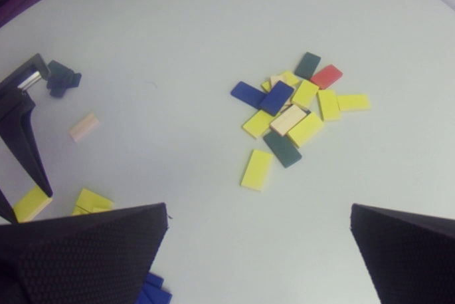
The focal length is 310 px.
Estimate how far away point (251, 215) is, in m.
0.286
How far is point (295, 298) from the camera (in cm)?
24.8
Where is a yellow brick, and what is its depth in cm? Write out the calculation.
Location: (261, 157)
Edge pixels: (250, 188), (263, 151)
Size in the image = sqrt((263 - 250)^2 + (188 - 151)^2) = 39 px
Physical size: about 4.0 cm
Depth = focal length * physical size / size in the image = 310 * 4.0 / 39 = 31.8 cm
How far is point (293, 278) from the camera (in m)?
0.258
